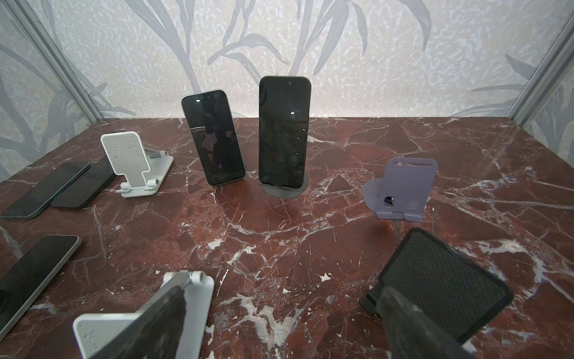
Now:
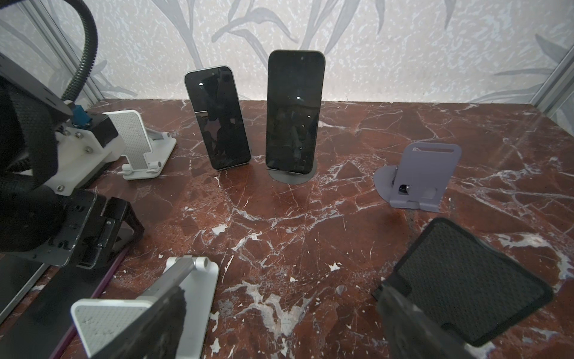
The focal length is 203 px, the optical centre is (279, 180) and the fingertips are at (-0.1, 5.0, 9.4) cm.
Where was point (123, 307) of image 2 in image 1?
[123, 320]
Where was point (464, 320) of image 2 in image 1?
[441, 323]
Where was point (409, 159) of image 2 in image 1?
[391, 173]
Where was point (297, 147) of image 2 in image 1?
[291, 162]
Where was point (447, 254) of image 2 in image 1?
[423, 261]
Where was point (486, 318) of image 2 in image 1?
[460, 320]
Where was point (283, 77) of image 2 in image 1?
[273, 100]
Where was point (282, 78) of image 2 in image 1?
[272, 100]
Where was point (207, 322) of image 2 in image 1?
[202, 335]
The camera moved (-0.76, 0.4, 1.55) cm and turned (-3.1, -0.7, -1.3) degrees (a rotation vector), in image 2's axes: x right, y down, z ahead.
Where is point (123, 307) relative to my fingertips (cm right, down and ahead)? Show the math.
Match in image 1: (123, 320)
Lens distortion: small
Without the rotation = (123, 320) rotated by (3.1, 0.7, 1.3) degrees = (129, 300)
Parallax in y = 300 - 307 = -7 px, too small to triangulate
Depth by eye ≈ 13.5 cm
Right of the camera ≈ -10.4 cm
Down from the camera ≈ 7.9 cm
From the fingertips = (right, down, depth) - fingertips = (-10.4, 7.9, 13.5) - (-0.1, 5.0, 9.4) = (-10.3, 2.9, 4.1) cm
Between the fingers? no
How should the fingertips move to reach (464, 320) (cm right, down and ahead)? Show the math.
Match in image 1: (441, 323)
Lens distortion: small
Without the rotation = (441, 323) rotated by (3.1, 0.7, 1.3) degrees = (436, 312)
Parallax in x = 436 - 464 = -28 px
Pixels from centre = 436 - 279 = 157 px
Depth = (focal length × move right - pixels from centre × move ahead) / parallax = (203 × (-0.76) - 157 × 1.55) / (-28) = (-154.28 - 243.35) / (-28) = -397.63 / (-28) = 14.2 cm
Right of the camera ≈ 13.0 cm
Down from the camera ≈ 9.2 cm
From the fingertips = (right, down, depth) - fingertips = (13.0, 9.2, 14.2) - (-0.1, 5.0, 9.4) = (13.1, 4.2, 4.8) cm
Between the fingers? no
